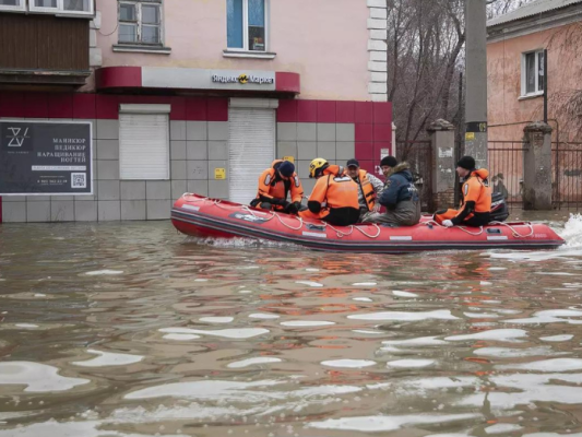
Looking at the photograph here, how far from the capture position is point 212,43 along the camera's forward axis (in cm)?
2145

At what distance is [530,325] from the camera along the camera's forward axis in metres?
6.58

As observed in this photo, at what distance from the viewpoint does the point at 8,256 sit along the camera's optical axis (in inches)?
471

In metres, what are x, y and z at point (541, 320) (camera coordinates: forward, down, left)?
(6.76, 0.68, -1.66)

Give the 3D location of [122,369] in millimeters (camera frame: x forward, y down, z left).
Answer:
(5143, 763, 848)

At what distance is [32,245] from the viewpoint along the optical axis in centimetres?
1378

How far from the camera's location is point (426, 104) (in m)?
39.6

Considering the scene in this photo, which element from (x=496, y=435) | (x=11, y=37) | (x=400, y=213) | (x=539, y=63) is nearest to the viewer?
(x=496, y=435)

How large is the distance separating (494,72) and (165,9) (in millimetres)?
15465

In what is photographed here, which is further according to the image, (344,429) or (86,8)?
(86,8)

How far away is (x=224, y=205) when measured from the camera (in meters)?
13.9

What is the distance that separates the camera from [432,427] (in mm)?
4027

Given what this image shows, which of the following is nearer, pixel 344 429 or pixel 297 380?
pixel 344 429

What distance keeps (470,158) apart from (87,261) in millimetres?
5441

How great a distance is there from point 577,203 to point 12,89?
15.2 m

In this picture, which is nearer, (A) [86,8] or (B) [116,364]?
(B) [116,364]

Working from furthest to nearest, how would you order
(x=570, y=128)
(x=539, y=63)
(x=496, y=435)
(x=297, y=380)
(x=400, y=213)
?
(x=539, y=63), (x=570, y=128), (x=400, y=213), (x=297, y=380), (x=496, y=435)

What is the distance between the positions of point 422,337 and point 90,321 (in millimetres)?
2185

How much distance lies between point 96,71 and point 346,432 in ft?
57.4

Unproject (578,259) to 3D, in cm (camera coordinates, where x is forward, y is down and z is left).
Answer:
(1182, 48, -334)

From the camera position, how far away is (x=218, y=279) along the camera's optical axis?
31.0 feet

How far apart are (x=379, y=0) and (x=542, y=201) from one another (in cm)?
652

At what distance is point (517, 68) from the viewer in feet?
106
